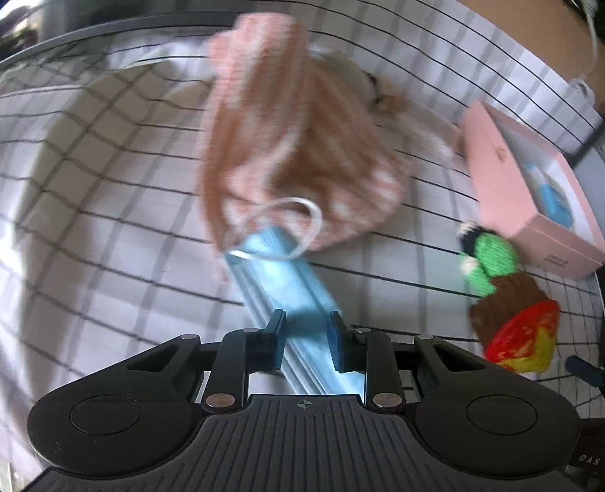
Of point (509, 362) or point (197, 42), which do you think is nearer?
point (509, 362)

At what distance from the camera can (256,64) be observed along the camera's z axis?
15.7 centimetres

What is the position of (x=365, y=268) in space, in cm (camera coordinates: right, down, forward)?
(4.6, 1.5, 20.5)

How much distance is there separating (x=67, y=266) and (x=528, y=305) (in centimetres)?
33.4

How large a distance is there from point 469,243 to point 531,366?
0.110 meters

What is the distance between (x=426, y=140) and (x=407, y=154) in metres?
0.031

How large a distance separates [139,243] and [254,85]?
138 mm

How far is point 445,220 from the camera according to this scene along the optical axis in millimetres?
246

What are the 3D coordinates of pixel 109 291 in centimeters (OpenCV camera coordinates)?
(-13.6, 3.0, 16.2)

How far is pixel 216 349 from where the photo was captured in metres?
0.085

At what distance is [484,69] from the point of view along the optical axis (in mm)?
288

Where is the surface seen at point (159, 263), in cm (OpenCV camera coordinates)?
(-10.1, 1.1, 18.0)

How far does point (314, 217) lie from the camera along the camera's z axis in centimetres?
19.6

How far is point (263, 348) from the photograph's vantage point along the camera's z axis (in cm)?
9.3

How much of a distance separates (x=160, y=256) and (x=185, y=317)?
0.161 ft

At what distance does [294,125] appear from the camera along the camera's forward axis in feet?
0.631

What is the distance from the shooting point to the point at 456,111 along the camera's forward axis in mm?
338

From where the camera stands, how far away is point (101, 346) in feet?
0.470

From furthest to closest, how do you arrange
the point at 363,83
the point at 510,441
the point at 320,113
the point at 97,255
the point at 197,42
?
the point at 197,42 > the point at 363,83 > the point at 320,113 > the point at 97,255 > the point at 510,441

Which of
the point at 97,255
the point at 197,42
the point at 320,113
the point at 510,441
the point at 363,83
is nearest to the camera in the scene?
the point at 510,441

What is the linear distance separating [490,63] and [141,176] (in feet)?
1.540

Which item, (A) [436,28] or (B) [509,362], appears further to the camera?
(A) [436,28]

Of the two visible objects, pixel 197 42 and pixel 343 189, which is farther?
pixel 197 42
